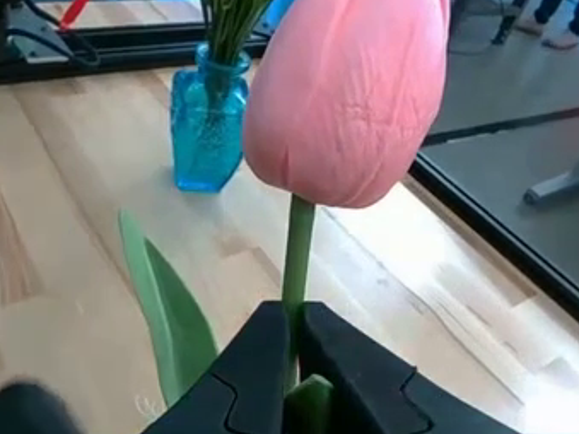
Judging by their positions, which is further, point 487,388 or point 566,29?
point 566,29

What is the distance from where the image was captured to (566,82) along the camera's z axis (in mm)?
3491

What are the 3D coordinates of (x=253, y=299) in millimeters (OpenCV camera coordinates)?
(-29, 65, 433)

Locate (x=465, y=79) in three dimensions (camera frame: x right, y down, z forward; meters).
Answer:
(0.953, -0.750, 3.127)

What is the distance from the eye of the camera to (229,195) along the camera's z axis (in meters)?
0.52

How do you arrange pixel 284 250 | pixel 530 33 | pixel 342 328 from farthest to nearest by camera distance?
1. pixel 530 33
2. pixel 284 250
3. pixel 342 328

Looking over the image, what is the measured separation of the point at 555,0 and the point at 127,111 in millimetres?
4027

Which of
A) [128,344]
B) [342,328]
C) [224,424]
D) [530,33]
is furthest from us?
[530,33]

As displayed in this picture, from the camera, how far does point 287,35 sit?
0.326 feet

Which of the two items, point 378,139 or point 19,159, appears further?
point 19,159

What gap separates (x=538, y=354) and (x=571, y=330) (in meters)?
0.06

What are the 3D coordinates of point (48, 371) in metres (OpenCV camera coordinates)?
(-0.154, 0.099, 0.341)

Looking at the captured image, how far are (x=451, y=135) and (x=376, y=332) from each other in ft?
7.53

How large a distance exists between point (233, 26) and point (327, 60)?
343 mm

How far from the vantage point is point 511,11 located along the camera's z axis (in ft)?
11.71

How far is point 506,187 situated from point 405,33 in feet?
8.01

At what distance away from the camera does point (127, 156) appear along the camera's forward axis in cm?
52.4

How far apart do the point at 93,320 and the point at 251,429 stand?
0.35 m

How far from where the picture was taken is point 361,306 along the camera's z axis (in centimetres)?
45.9

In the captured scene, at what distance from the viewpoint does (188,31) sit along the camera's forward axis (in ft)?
2.35

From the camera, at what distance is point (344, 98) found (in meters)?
0.10

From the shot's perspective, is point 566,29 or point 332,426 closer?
point 332,426

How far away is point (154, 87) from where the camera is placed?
0.63 m
